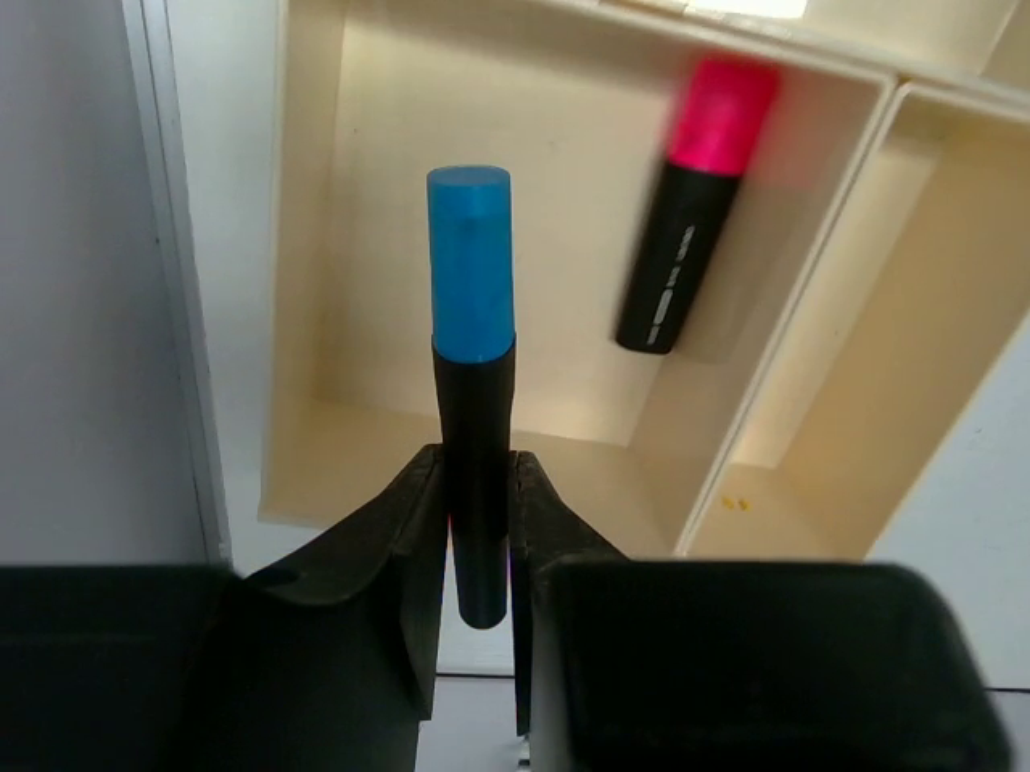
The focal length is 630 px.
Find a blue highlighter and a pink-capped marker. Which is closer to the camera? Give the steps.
Blue highlighter: pixel (470, 197), depth ≈ 10.2 cm
Pink-capped marker: pixel (731, 95), depth ≈ 20.4 cm
Depths: 10.2 < 20.4
Closer to the camera: blue highlighter
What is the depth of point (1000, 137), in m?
0.206
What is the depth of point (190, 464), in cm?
30.5
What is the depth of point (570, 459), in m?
0.270
